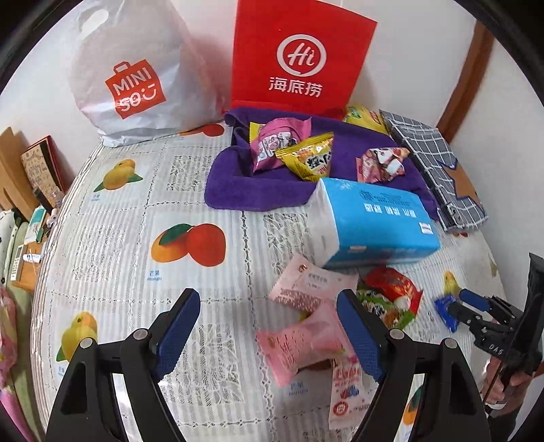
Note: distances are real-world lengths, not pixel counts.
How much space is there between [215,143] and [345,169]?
0.219 m

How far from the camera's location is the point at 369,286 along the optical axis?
196 millimetres

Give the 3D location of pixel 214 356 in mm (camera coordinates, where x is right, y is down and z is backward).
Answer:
(-46, 104, -155)

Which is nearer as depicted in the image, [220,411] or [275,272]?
[220,411]

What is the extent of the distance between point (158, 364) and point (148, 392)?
0.017 meters

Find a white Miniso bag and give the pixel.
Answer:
[136,75]

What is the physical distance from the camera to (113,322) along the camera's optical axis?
0.151 metres

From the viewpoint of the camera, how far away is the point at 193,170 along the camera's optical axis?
0.893ft

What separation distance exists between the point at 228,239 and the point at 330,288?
0.117 meters

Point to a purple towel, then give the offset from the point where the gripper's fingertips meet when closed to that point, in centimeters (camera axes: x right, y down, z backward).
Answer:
(238, 184), offset (-3.2, -9.2, -9.1)

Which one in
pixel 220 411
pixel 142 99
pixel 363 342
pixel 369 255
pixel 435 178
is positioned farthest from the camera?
pixel 435 178

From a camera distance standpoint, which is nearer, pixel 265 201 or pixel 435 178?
pixel 265 201

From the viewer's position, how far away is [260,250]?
8.66 inches

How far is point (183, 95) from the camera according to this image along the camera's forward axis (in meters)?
0.255

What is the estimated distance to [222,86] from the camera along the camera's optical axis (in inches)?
13.44

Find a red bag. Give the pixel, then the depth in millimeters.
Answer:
(299, 58), 252 millimeters

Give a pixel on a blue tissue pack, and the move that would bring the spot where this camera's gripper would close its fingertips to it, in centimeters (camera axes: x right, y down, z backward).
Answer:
[374, 221], offset (10.4, -4.9, -5.5)

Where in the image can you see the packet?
(444, 308)

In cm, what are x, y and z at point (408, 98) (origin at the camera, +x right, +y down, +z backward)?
(41.2, -40.6, -40.8)

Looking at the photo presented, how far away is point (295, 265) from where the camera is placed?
0.671 feet

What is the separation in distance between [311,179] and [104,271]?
0.266m

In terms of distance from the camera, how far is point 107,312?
6.08 inches
